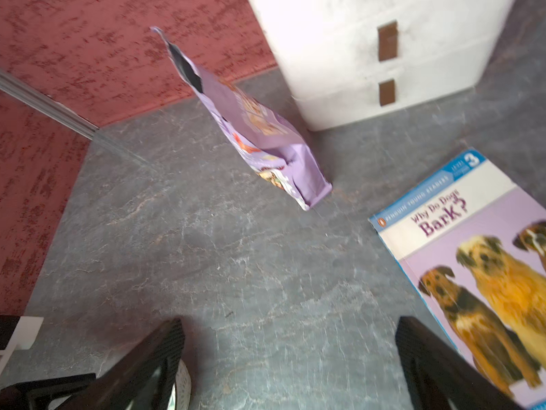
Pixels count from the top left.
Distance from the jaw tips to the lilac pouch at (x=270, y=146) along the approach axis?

17.7 cm

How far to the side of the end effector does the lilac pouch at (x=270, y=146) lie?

Left by 1.8 cm

